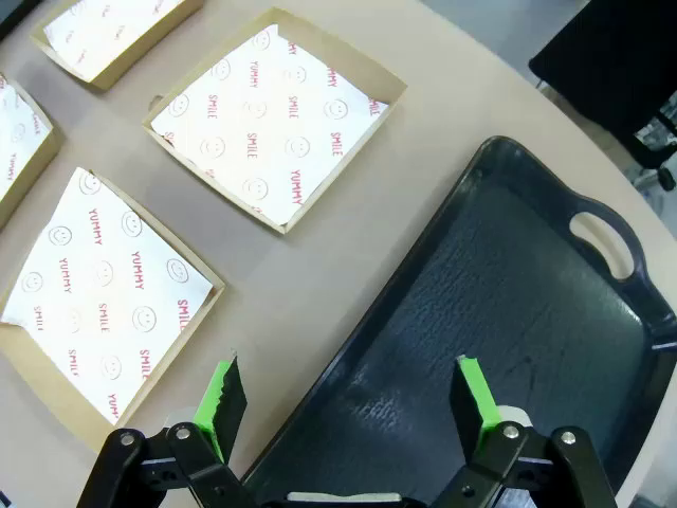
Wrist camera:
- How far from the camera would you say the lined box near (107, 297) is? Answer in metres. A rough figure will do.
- Close to 0.23 metres.
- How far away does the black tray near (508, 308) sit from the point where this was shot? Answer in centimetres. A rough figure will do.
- Its depth is about 27 centimetres.
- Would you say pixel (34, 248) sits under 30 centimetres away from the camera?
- Yes
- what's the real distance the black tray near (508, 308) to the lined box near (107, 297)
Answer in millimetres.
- I get 286 millimetres.
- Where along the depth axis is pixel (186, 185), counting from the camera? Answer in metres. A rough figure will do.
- 0.25 metres or so.
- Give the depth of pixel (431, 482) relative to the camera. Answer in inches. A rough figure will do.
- Its depth is about 9 inches.
